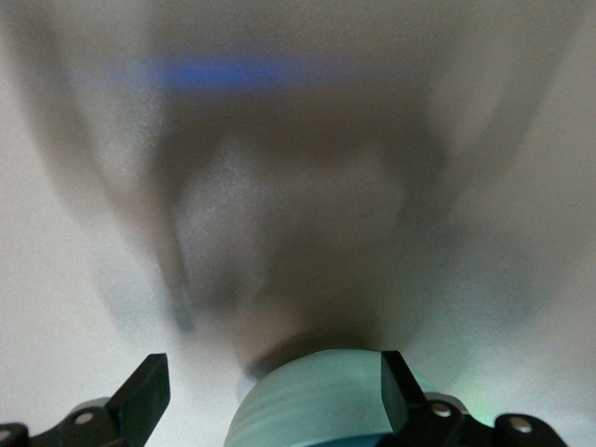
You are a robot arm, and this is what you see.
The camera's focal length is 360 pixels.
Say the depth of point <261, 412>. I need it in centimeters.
16.3 centimeters
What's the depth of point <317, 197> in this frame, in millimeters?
133 millimeters
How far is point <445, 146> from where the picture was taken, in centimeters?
12.5 centimeters
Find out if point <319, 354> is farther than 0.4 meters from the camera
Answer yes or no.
No
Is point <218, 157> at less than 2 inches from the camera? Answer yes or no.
No
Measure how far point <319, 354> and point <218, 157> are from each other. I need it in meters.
0.122 meters
